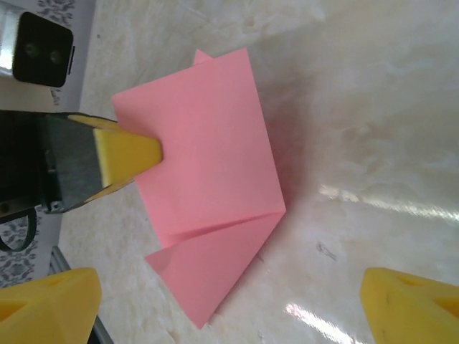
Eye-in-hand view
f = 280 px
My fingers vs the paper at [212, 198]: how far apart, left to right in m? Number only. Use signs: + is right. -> -0.011
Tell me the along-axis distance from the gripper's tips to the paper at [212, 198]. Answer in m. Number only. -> 0.077
